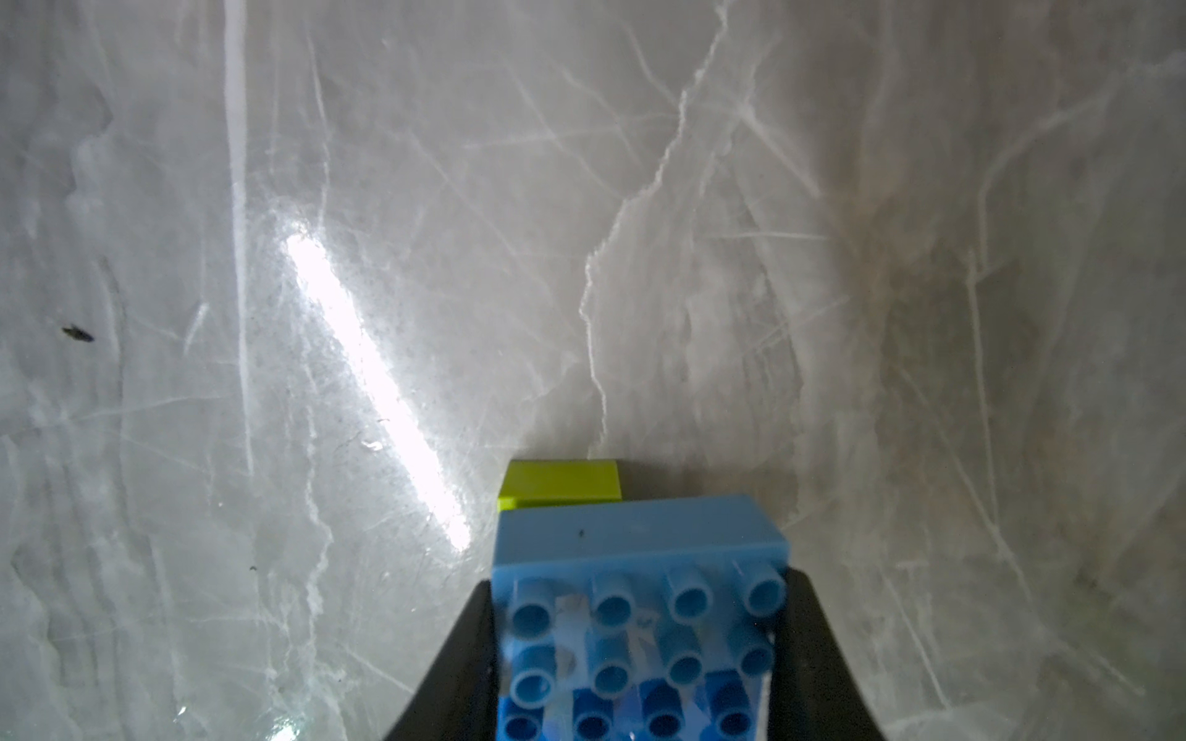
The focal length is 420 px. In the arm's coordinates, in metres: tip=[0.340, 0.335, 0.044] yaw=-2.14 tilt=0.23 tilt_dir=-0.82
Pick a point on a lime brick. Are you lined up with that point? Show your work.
Lime brick: at (560, 485)
Spot straight below the gripper: (592, 606)
Error right in the picture ~ -0.008 m
Error up in the picture ~ 0.018 m
Picture right, in the arm's axes = (cos(yaw), sin(yaw)) = (cos(-2.14), sin(-2.14)) = (-0.539, -0.842)
Picture up, in the arm's axes = (-sin(yaw), cos(yaw)) = (0.842, -0.539)
Move = error right * picture right + error up * picture up = -0.008 * (-0.539, -0.842) + 0.018 * (0.842, -0.539) = (0.019, -0.003) m
Goal = tip + move = (0.340, 0.335) + (0.019, -0.003) = (0.359, 0.332) m
Length of the move = sqrt(0.019**2 + (-0.003)**2) = 0.019 m
Lined up (within 0.02 m)? 0.019 < 0.02, so yes
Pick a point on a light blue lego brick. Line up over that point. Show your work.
Light blue lego brick: at (642, 540)
Spot straight below the gripper: (592, 606)
Error right in the picture ~ 0.010 m
Error up in the picture ~ 0.018 m
Picture right, in the arm's axes = (cos(yaw), sin(yaw)) = (cos(-2.14), sin(-2.14)) = (-0.539, -0.842)
Picture up, in the arm's axes = (-sin(yaw), cos(yaw)) = (0.842, -0.539)
Move = error right * picture right + error up * picture up = 0.010 * (-0.539, -0.842) + 0.018 * (0.842, -0.539) = (0.010, -0.018) m
Goal = tip + move = (0.340, 0.335) + (0.010, -0.018) = (0.350, 0.317) m
Length of the move = sqrt(0.010**2 + (-0.018)**2) = 0.021 m
Lined up before the move (within 0.02 m)? 0.021 >= 0.02, so no
